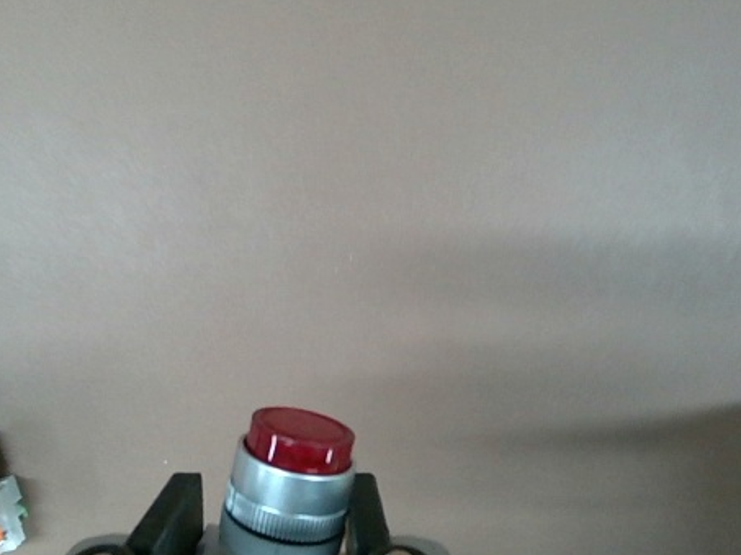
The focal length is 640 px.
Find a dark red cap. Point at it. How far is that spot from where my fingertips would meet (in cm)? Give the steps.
Where the fingertips would meet: pixel (269, 530), depth ≈ 16.4 cm
Dark red cap: pixel (295, 439), depth ≈ 13.3 cm
Forward = object depth - fingertip depth = 13.3 - 16.4 = -3.1 cm
Right of the fingertips ≈ 0.7 cm
Down from the fingertips ≈ -3.1 cm
Distance = √(forward² + right² + down²) = √((-3.1)² + 0.7² + (-3.1)²) = 4.4 cm
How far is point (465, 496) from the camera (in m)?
0.342
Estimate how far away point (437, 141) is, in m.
0.326
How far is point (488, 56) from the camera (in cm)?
32.2
